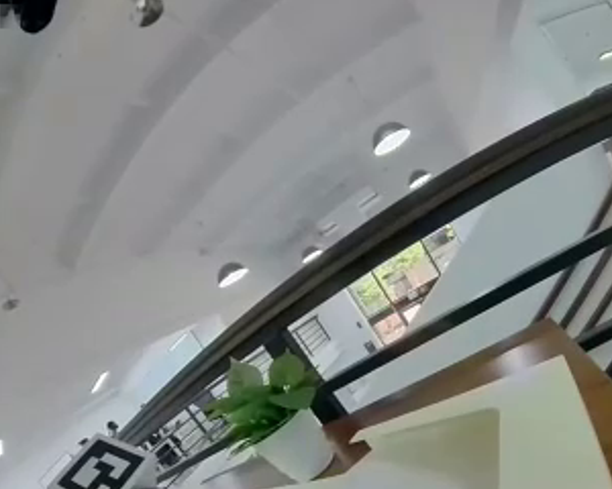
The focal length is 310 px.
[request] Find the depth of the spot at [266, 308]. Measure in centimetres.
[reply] 66.1 centimetres
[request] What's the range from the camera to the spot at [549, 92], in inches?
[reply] 95.3 inches
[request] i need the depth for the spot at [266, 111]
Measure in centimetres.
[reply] 409.9 centimetres
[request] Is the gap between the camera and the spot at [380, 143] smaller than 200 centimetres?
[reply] nope
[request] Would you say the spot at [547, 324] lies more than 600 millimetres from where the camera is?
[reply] nope
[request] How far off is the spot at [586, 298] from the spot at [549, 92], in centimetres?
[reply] 215.4 centimetres
